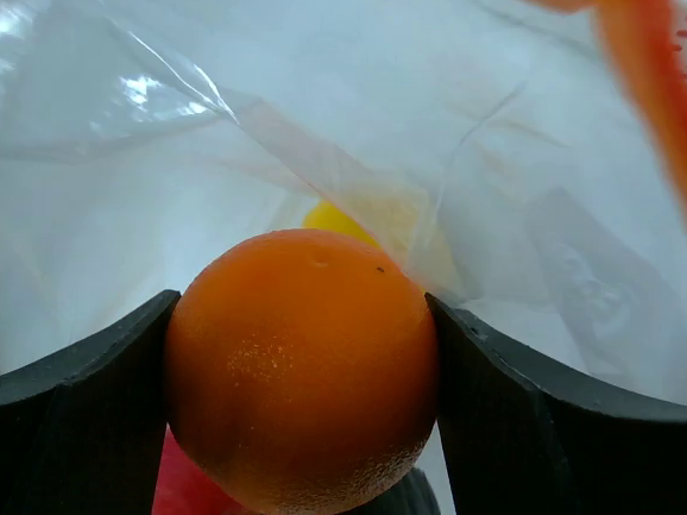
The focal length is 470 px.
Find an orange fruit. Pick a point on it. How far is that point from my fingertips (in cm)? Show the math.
Where the fingertips would meet: at (305, 301), depth ≈ 14.9 cm
Orange fruit: at (302, 359), depth ≈ 10.4 cm
Forward = object depth - fingertip depth = 10.4 - 14.9 = -4.5 cm
Right of the fingertips ≈ 0.0 cm
Down from the fingertips ≈ 0.7 cm
Straight-line distance = √(forward² + right² + down²) = √((-4.5)² + 0.0² + 0.7²) = 4.6 cm
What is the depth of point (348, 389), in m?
0.104
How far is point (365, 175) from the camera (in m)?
0.284
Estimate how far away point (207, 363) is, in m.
0.108
